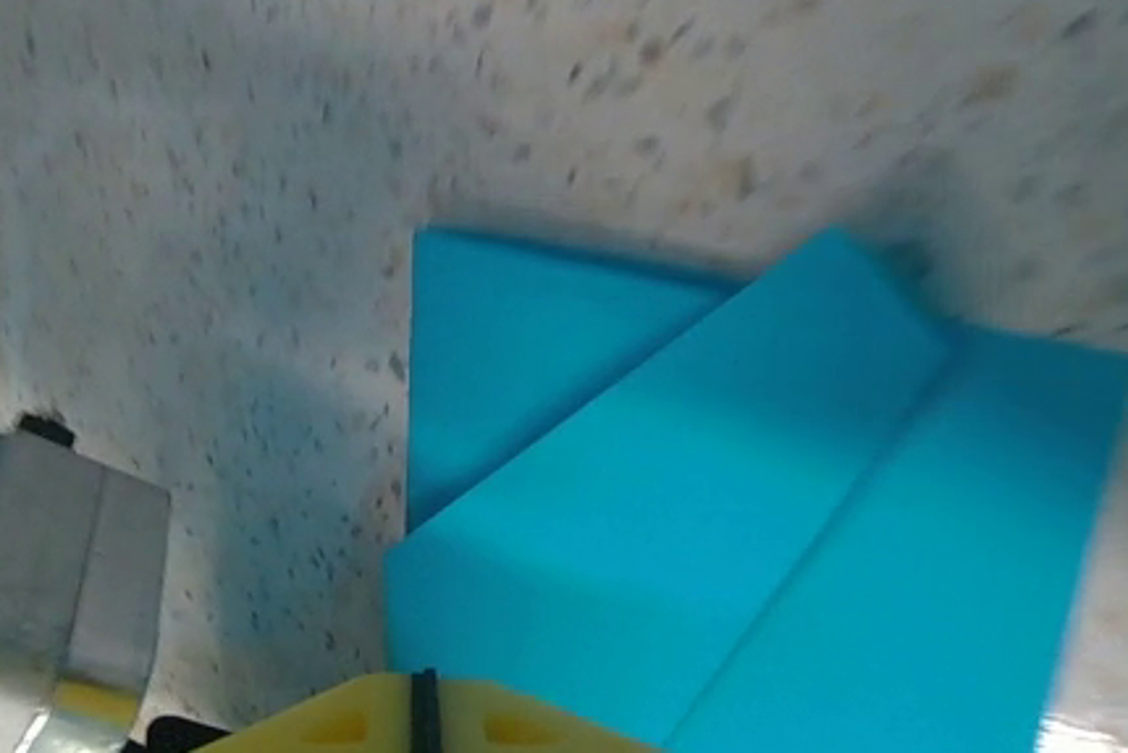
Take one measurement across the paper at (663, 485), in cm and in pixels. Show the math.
Actual size: about 3.6 cm
Edge pixels: (569, 415), (785, 576)
Apparent size = sqrt((785 - 569)^2 + (576 - 415)^2) = 269 px
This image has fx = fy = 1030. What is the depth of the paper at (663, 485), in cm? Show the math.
Distance from the camera = focal length * actual size / apparent size = 1030 * 3.6 / 269 = 13.8 cm
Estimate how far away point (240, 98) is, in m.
0.192
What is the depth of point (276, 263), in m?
0.192
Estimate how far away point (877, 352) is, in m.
0.115
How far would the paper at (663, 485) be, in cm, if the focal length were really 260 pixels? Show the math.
Distance from the camera = focal length * actual size / apparent size = 260 * 3.6 / 269 = 3.5 cm
